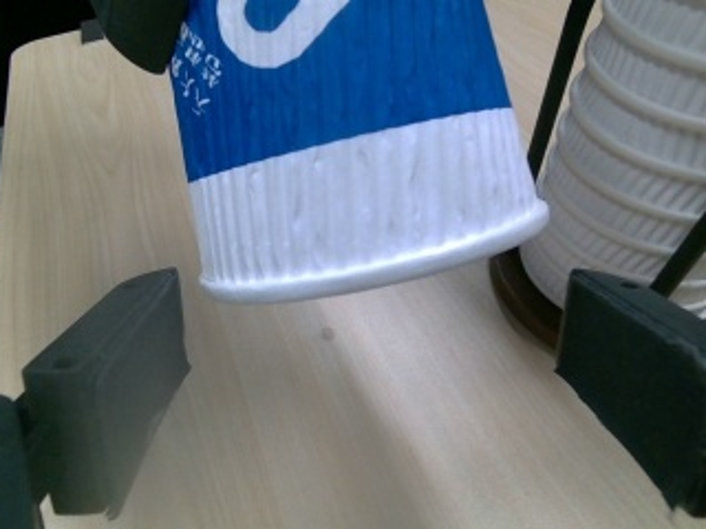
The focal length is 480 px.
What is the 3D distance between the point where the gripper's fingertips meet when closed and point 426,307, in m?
0.113

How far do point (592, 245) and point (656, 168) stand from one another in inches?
1.53

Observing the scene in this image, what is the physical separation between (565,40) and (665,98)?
41 mm

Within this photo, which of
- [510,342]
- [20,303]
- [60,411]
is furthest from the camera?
[20,303]

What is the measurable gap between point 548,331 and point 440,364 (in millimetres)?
46

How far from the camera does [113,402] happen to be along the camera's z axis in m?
0.068

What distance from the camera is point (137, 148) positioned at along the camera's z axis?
31.1cm

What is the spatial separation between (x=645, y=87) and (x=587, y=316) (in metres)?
0.081

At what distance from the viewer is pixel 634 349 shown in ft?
0.266

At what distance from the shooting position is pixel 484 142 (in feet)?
0.264

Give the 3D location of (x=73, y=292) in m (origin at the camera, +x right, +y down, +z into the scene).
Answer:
(-0.141, 0.014, 0.233)

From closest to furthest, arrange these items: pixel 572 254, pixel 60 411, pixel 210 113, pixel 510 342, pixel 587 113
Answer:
1. pixel 60 411
2. pixel 210 113
3. pixel 587 113
4. pixel 572 254
5. pixel 510 342

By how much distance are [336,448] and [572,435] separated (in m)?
0.088

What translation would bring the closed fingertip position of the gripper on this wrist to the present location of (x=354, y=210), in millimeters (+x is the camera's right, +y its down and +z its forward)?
(-3, -15, -35)

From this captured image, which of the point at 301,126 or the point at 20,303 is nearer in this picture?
the point at 301,126

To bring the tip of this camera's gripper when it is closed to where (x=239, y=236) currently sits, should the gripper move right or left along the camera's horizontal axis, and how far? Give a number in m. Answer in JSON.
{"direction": "left", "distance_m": 0.023}

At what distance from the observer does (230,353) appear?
208 mm

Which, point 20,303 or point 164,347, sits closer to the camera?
point 164,347

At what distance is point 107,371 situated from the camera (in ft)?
0.215

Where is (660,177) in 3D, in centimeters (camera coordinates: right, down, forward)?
(9.0, -2.6, 14.4)

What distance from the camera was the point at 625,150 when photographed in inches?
5.78

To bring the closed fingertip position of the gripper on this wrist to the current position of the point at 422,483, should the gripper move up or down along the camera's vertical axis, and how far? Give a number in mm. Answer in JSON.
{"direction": "down", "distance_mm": 72}

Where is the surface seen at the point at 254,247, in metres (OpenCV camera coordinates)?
(-0.018, -0.003, 0.084)

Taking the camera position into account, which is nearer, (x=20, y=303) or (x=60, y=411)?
(x=60, y=411)

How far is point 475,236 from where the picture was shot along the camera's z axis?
0.080 m

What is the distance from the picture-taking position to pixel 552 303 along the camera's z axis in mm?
204
